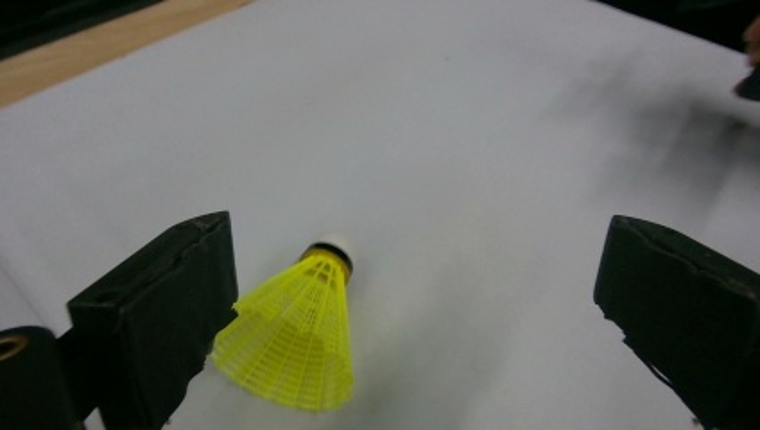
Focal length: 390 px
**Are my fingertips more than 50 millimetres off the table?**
yes

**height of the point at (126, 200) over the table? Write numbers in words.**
zero millimetres

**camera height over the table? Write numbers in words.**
one hundred ninety-four millimetres

